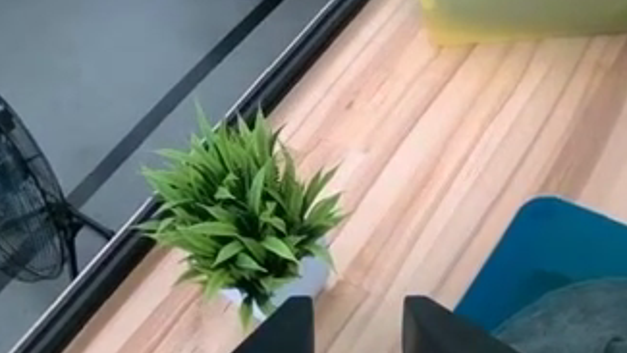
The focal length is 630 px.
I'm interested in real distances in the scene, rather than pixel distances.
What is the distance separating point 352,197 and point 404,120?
0.10m

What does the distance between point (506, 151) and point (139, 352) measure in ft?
1.11

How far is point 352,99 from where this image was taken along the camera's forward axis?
1.968 ft

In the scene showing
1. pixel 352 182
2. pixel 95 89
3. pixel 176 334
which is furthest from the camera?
pixel 95 89

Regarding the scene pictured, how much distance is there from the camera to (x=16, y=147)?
4.308 ft

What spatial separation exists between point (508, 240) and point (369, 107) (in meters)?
0.21

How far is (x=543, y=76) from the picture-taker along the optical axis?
57.3 centimetres

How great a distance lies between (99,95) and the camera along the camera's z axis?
7.199 ft

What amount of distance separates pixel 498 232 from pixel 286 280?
19.4 centimetres

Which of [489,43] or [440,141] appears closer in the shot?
[440,141]

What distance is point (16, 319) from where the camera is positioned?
157.2cm

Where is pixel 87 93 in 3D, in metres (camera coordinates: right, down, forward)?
(-0.798, -0.291, 2.213)

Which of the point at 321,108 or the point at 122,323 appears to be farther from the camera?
the point at 321,108

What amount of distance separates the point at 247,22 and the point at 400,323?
2028 millimetres

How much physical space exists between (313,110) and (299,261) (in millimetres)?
258

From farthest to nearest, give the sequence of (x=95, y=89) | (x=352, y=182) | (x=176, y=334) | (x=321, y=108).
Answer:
(x=95, y=89)
(x=321, y=108)
(x=352, y=182)
(x=176, y=334)

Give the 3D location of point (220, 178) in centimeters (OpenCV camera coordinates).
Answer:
(-5.4, 0.2, 36.4)

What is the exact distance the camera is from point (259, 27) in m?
2.29

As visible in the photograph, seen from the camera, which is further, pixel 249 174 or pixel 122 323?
pixel 122 323

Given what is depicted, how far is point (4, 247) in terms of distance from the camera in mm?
1487

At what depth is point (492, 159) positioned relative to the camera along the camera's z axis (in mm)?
523

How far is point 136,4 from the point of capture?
8.362 feet

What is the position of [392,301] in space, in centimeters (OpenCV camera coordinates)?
(5.8, 9.2, 45.5)
